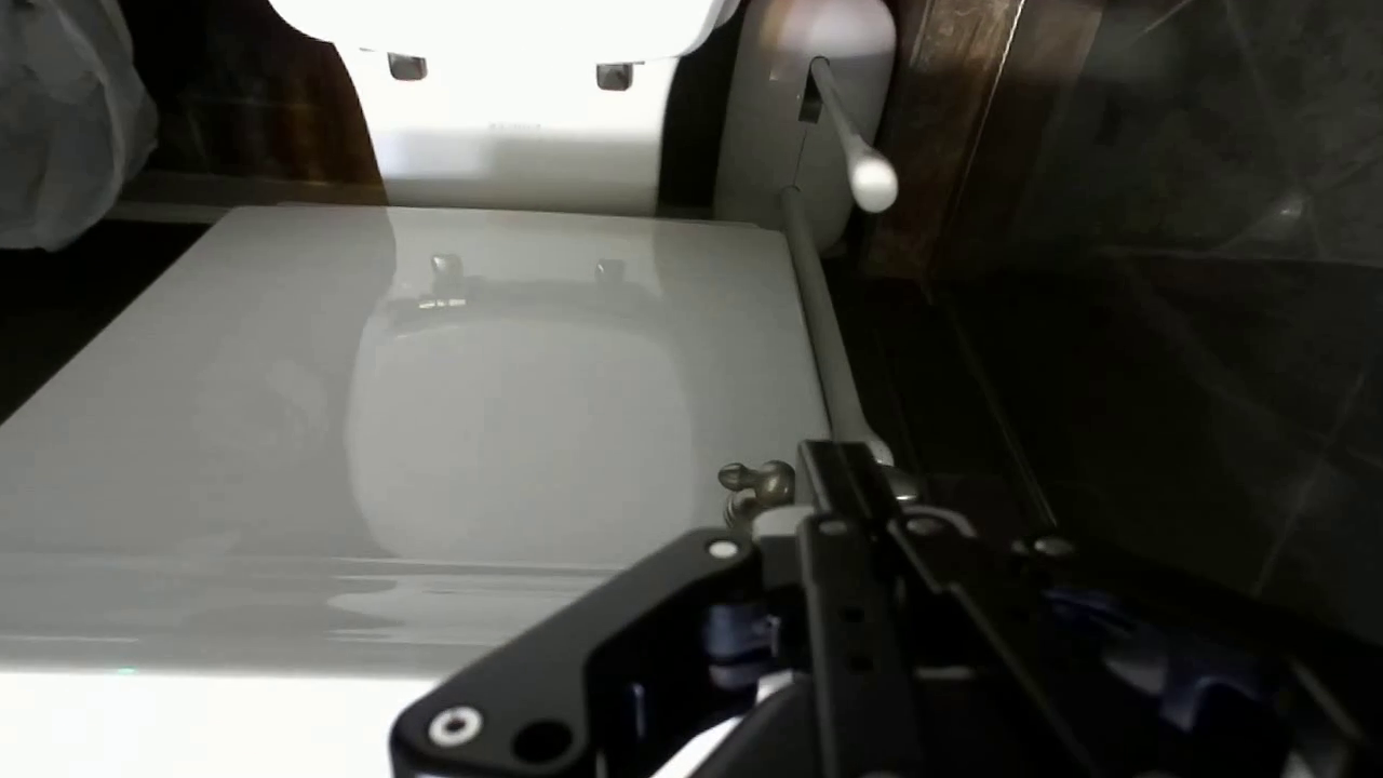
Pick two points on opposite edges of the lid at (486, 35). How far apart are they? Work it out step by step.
Real span ≈ 24.7 cm
Opposite edges: (308, 35), (708, 35)
Span in the image = 708 - 308 = 400 px
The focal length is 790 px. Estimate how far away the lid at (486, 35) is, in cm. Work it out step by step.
Depth = focal length × real span / span in the image = 790 × 24.7 / 400 = 48.8 cm
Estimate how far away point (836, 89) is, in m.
0.706
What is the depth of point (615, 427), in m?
0.400
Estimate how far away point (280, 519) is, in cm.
34.5
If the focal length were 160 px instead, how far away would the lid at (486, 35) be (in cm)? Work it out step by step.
Depth = focal length × real span / span in the image = 160 × 24.7 / 400 = 9.9 cm
